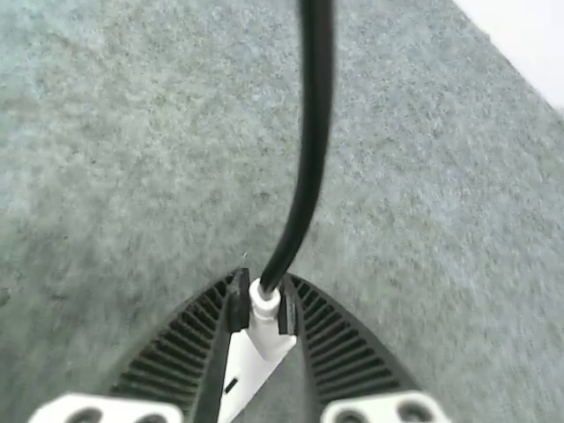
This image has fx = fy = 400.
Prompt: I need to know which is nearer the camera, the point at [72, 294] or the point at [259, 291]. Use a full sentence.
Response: Of the point at [72, 294] and the point at [259, 291], the shallower in depth is the point at [259, 291].

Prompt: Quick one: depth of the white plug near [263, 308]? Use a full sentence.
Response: The white plug near [263, 308] is at a depth of 12.4 centimetres.

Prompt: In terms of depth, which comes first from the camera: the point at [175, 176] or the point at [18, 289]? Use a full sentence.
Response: In this photo, of the point at [175, 176] and the point at [18, 289], the one closer to the camera is the point at [18, 289].

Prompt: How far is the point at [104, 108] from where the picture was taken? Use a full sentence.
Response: The z-distance from the camera to the point at [104, 108] is 20.8 centimetres.

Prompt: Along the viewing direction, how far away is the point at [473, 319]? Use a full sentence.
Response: From the viewpoint of this photo, the point at [473, 319] is 21.7 centimetres away.

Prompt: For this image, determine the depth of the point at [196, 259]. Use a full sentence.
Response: In this image, the depth of the point at [196, 259] is roughly 18.9 centimetres.

